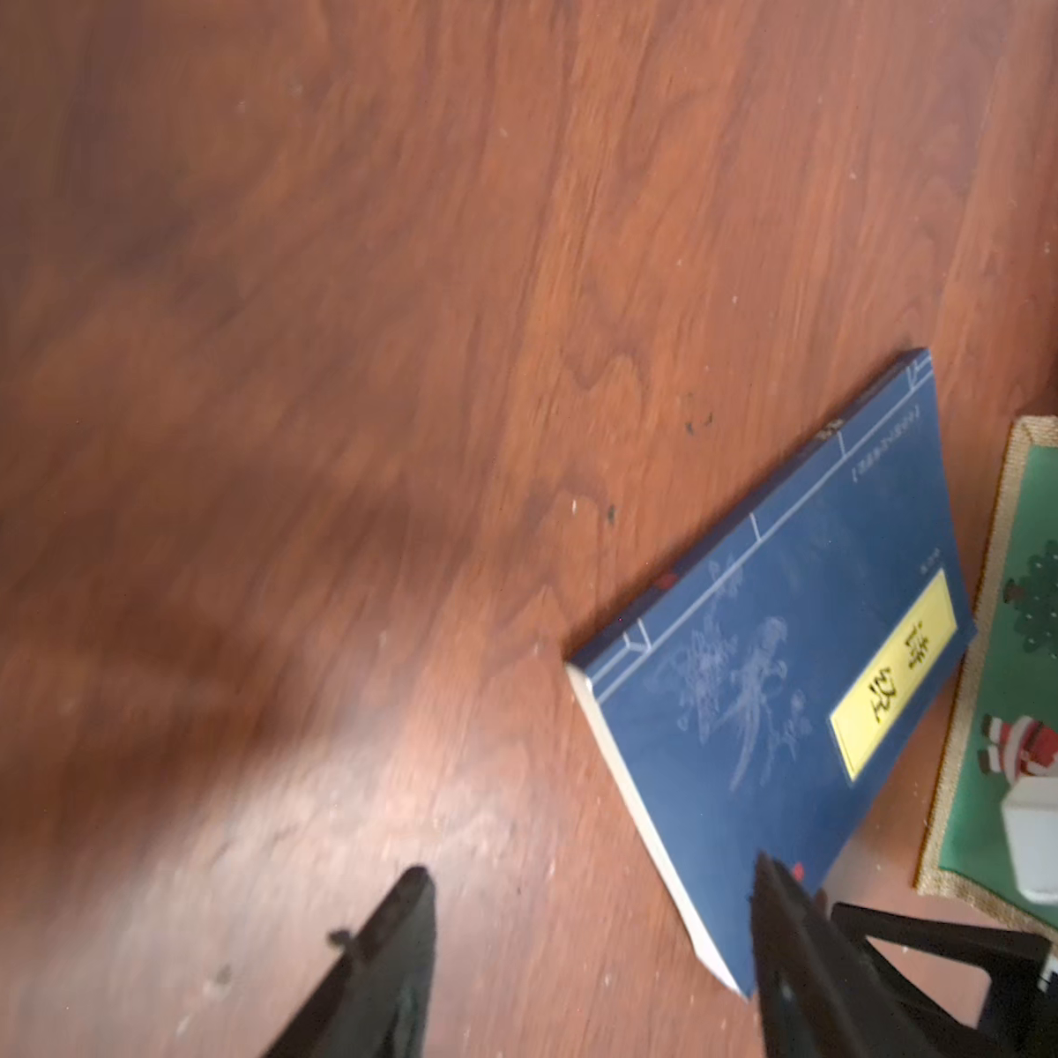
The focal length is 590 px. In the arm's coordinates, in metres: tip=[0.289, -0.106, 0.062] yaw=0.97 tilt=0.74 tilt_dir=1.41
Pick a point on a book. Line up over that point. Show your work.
Book: pixel (756, 689)
Where the gripper would land: (461, 751)
Offset right in the image: about 0.095 m
Offset up in the image: about -0.009 m, ignoring height (the point only appears above the landing spot because of the viewpoint)
Image right, in the arm's axes = (cos(yaw), sin(yaw)) = (cos(0.97), sin(0.97)) = (0.565, 0.825)
Image up, in the arm's axes = (-sin(yaw), cos(yaw)) = (-0.825, 0.565)
Move = offset right * image right + offset up * image up = 0.095 * (0.565, 0.825) + (-0.009) * (-0.825, 0.565) = (0.061, 0.073) m
New position = tip + move = (0.289, -0.106) + (0.061, 0.073) = (0.350, -0.033) m
Distance to move = sqrt(0.061^2 + 0.073^2) = 0.095 m
Already lined up (within 0.02 m)? 0.095 >= 0.02, so no
